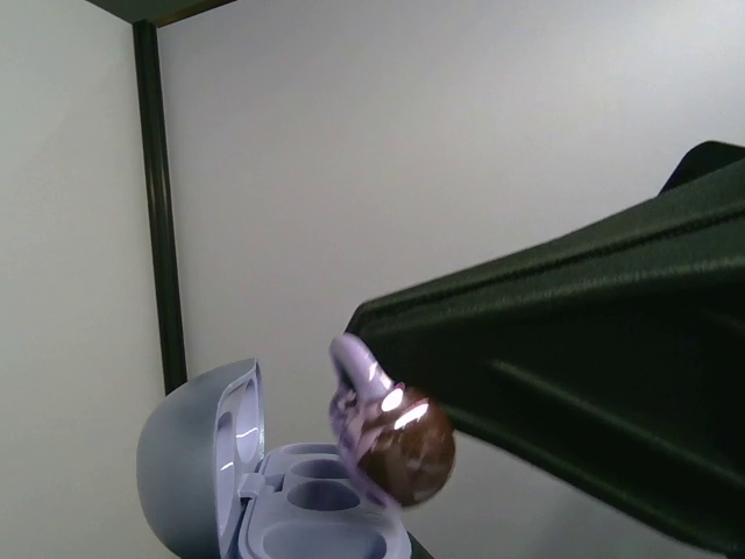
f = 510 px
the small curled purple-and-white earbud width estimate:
0.6 inches
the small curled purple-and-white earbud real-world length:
0.9 inches
